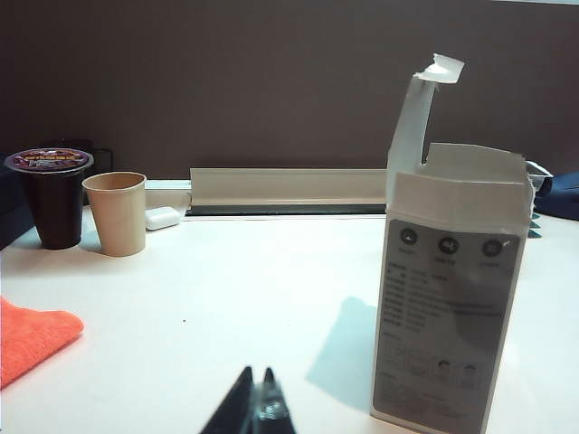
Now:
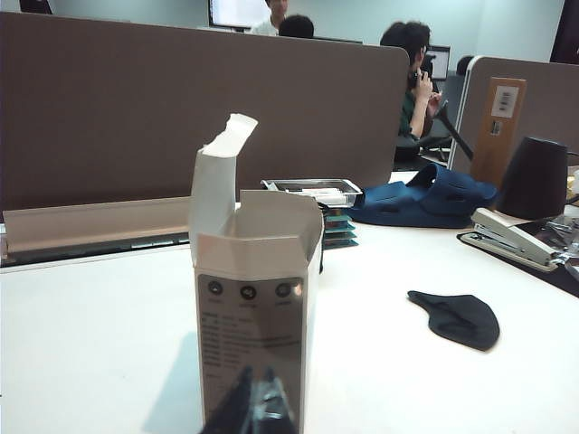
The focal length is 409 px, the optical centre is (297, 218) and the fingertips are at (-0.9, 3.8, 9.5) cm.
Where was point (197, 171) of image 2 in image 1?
[408, 99]
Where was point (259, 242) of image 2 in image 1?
[472, 185]
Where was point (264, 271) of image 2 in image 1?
[473, 222]
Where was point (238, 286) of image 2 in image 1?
[437, 236]
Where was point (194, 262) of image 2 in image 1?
[388, 205]
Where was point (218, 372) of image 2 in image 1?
[397, 331]
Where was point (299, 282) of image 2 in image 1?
[514, 242]
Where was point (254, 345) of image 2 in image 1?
[445, 309]
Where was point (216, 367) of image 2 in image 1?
[396, 326]
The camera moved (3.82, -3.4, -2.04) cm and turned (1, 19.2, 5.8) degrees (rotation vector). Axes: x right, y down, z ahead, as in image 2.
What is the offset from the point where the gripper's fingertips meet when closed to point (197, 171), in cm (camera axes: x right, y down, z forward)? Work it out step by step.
Same point in image 1: (408, 99)
Lens distortion: small
Corrected for the turn = (408, 99) rotated by (-1, -19.2, -5.8) degrees = (257, 107)
Disparity in y = 107 - 171 = -64 px
Pixels from centre = 107 - 218 = -111 px
Depth = (focal length × move down - pixels from centre × move ahead) / disparity = (409 × (-3.4) - (-111) × (-2.04)) / (-64) = (-1390.6 - 226.44) / (-64) = -1617.04 / (-64) = 25.3 cm
Right of the camera = (x - centre x) × depth / focal length = (197 - 297) × 25.3 / 409 = -6.2 cm
Down from the camera = (y - centre y) × depth / focal length = (171 - 218) × 25.3 / 409 = -2.9 cm
From the fingertips = (right, down, depth) - fingertips = (-6.2, -2.9, 25.3) - (-0.9, 3.8, 9.5) = (-5.3, -6.7, 15.8) cm
Between the fingers? no
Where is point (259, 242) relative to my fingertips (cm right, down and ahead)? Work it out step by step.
Same point in image 1: (472, 185)
Lens distortion: small
Corrected for the turn = (472, 185) rotated by (-1, -19.2, -5.8) degrees = (322, 185)
Disparity in x = 322 - 259 = 63 px
Pixels from centre = 322 - 297 = 25 px
Depth = (focal length × move right - pixels from centre × move ahead) / disparity = (409 × 3.82 - 25 × (-2.04)) / 63 = (1562.38 - (-51)) / 63 = 1613.38 / 63 = 25.6 cm
Right of the camera = (x - centre x) × depth / focal length = (259 - 297) × 25.6 / 409 = -2.4 cm
Down from the camera = (y - centre y) × depth / focal length = (242 - 218) × 25.6 / 409 = 1.5 cm
From the fingertips = (right, down, depth) - fingertips = (-2.4, 1.5, 25.6) - (-0.9, 3.8, 9.5) = (-1.5, -2.3, 16.1) cm
Between the fingers? no
